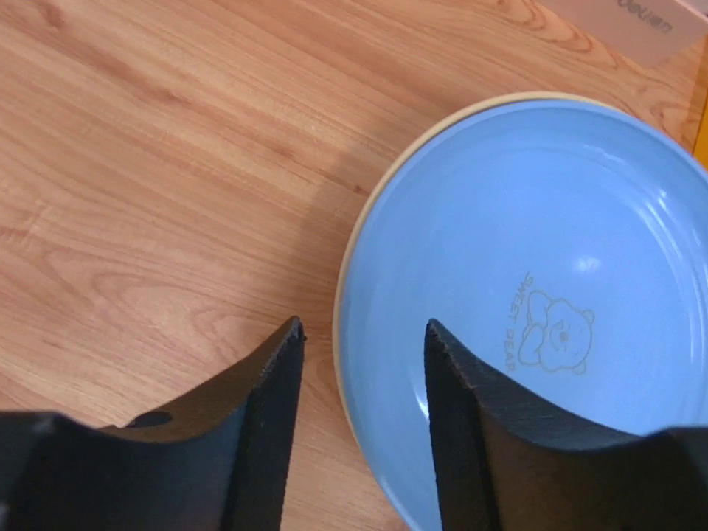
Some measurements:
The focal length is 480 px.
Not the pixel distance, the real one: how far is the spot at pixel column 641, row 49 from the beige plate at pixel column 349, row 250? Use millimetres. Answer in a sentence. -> Measured in 3D, the distance from the spot at pixel column 641, row 49 to the beige plate at pixel column 349, row 250 is 207 millimetres.
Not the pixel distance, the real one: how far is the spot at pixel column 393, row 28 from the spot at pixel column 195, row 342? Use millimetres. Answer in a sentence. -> Measured in 3D, the distance from the spot at pixel column 393, row 28 to the spot at pixel column 195, row 342 is 176 millimetres.
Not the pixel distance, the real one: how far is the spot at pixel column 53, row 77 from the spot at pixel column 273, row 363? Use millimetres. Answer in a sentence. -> Measured in 3D, the distance from the spot at pixel column 53, row 77 to the spot at pixel column 273, row 363 is 180 millimetres.
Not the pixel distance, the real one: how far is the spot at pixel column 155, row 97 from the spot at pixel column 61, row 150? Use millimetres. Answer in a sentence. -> Measured in 3D, the distance from the spot at pixel column 155, row 97 to the spot at pixel column 61, row 150 is 45 millimetres.
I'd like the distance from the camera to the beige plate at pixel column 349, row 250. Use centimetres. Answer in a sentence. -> The range from the camera to the beige plate at pixel column 349, row 250 is 17.7 centimetres.
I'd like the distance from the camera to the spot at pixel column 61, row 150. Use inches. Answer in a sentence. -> In camera coordinates, the spot at pixel column 61, row 150 has a depth of 8.0 inches.
